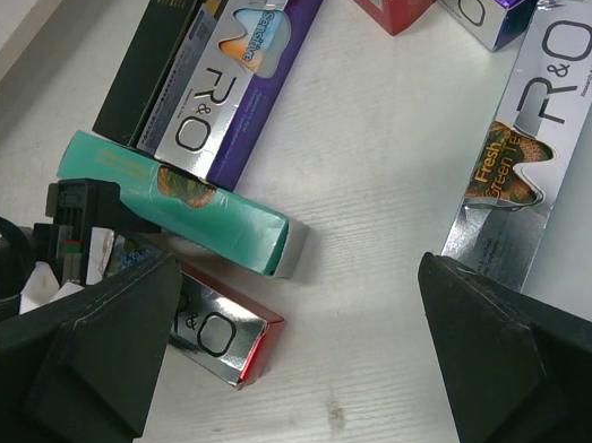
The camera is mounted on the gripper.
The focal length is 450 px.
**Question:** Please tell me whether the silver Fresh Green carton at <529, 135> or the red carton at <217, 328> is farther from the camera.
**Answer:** red carton

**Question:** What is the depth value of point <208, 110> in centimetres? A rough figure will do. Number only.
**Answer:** 31

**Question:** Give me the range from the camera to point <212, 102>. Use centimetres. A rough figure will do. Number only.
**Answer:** 31

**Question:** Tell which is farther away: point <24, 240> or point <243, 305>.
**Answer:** point <243, 305>

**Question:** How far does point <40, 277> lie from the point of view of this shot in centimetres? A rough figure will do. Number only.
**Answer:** 21

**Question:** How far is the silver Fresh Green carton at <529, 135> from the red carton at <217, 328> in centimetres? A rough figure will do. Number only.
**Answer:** 22

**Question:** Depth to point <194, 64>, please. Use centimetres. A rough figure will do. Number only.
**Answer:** 33

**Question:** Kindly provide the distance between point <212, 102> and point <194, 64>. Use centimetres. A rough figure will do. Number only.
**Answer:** 5

